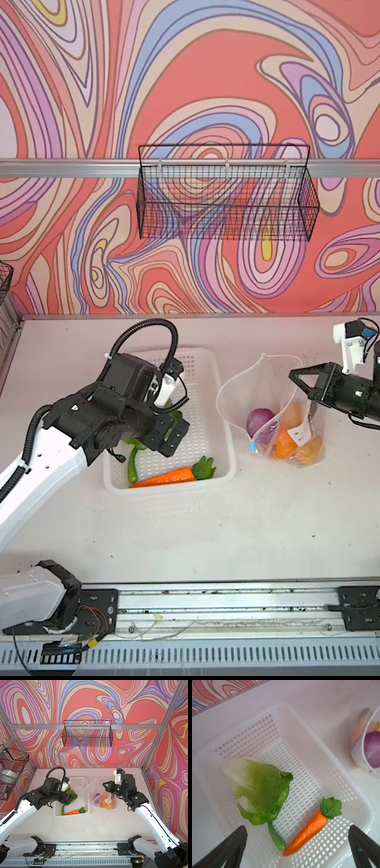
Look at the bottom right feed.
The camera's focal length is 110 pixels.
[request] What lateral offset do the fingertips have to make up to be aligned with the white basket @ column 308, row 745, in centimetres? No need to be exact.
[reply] Estimate: 3 cm to the right.
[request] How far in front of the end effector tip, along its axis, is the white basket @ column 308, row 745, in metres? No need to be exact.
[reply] Roughly 0.22 m ahead of the tips.
